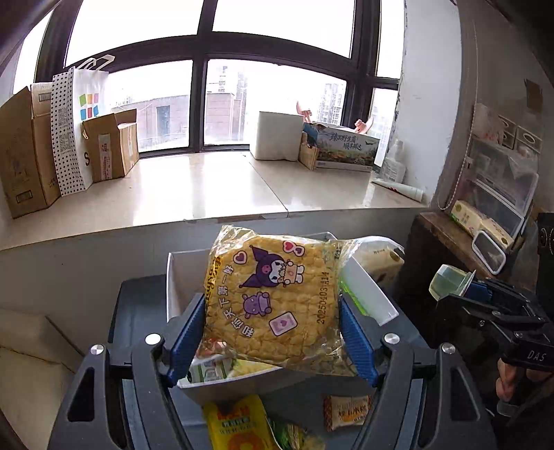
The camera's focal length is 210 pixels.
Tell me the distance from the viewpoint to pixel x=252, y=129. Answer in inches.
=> About 28.0 in.
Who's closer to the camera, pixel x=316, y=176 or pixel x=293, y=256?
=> Pixel x=293, y=256.
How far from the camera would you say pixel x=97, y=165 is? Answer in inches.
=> About 18.4 in.
